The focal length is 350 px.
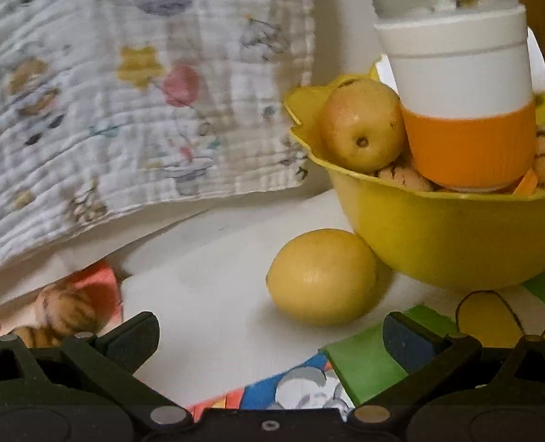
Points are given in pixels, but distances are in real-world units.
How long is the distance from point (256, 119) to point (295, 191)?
8.3 centimetres

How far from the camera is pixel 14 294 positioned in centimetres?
24.0

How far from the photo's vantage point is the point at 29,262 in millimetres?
233

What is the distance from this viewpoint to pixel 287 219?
11.32 inches

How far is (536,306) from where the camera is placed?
15.8 cm

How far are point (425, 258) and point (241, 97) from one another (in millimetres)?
150

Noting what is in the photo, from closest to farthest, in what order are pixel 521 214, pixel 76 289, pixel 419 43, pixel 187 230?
pixel 521 214 < pixel 419 43 < pixel 76 289 < pixel 187 230

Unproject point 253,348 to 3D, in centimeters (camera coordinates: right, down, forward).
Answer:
(-1.1, 7.7, 19.9)

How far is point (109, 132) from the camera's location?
20.3 cm

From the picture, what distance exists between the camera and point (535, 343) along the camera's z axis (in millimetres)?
70

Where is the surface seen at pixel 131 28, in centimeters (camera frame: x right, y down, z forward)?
(-8.4, -11.7, 17.3)

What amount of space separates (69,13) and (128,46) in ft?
0.153

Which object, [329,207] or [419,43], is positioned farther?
[329,207]

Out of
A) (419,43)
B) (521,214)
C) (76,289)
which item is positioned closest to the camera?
(521,214)

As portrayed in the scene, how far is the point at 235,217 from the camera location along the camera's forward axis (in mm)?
290

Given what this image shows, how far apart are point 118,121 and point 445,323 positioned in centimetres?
23.4

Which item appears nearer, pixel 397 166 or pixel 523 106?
pixel 523 106

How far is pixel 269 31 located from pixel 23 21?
0.160m

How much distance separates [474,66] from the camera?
0.401 ft

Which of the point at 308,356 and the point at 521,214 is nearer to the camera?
the point at 521,214

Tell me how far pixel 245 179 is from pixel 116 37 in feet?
0.444

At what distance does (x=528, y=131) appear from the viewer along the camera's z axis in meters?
0.138

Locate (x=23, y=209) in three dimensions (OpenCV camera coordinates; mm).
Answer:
(-181, -10, 206)
